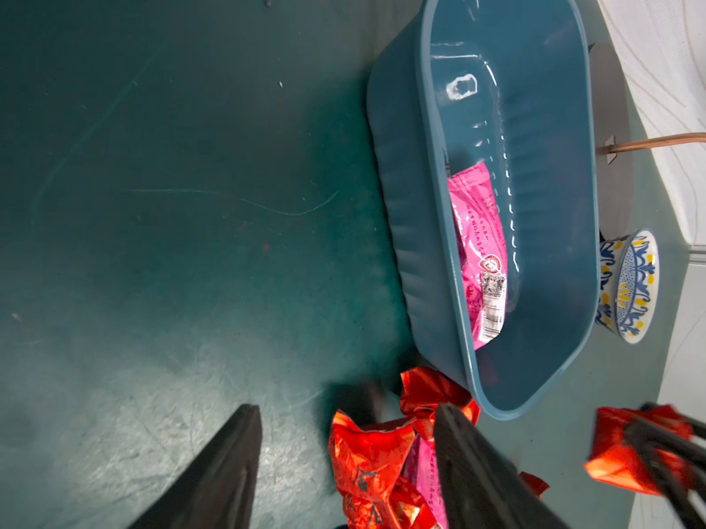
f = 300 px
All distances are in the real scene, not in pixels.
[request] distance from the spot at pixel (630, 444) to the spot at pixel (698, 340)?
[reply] 60.1 centimeters
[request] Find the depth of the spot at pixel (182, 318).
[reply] 14.5 centimeters
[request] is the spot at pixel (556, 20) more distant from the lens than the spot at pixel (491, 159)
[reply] No
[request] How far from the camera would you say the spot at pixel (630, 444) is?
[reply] 20.9 centimeters
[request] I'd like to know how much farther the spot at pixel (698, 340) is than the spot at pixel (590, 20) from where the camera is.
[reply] 24.3 centimeters
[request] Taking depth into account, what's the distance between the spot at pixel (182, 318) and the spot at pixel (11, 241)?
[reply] 6.6 centimeters
